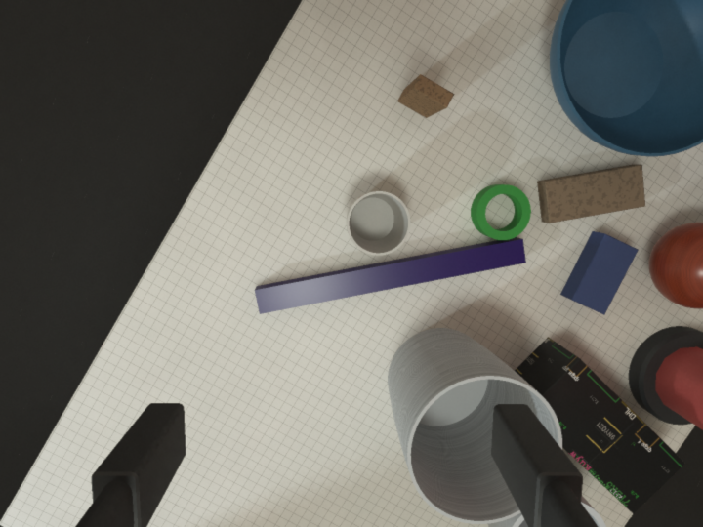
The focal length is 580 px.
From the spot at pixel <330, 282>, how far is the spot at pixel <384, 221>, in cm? 7.0
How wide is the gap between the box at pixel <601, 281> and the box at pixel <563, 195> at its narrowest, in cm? 1.6
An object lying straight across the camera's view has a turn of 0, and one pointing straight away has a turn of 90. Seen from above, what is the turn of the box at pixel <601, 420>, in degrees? 44
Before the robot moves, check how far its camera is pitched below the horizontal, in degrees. 80
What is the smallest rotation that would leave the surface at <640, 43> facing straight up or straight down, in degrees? 0
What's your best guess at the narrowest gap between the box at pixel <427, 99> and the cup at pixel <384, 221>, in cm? 7.2
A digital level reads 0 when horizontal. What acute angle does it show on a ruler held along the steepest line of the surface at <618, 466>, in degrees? 0
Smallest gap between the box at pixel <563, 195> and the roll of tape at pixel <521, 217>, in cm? 1.5
